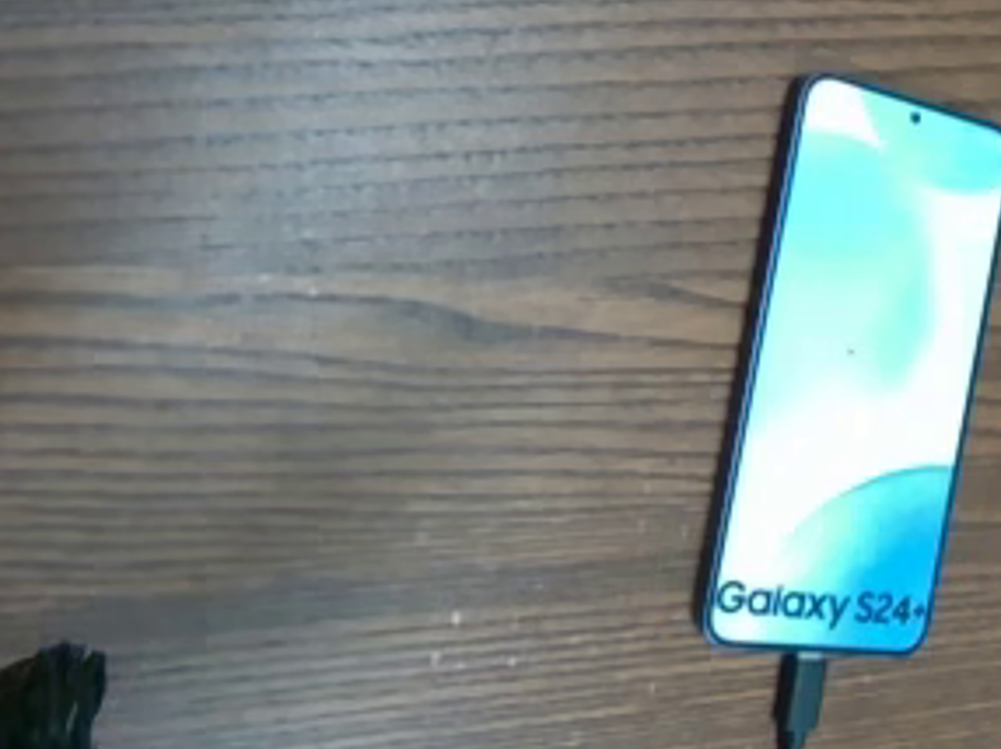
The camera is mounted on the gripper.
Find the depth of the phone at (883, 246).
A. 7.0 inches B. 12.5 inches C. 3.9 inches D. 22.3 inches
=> B. 12.5 inches
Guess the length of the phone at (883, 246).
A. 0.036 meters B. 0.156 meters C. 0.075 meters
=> B. 0.156 meters
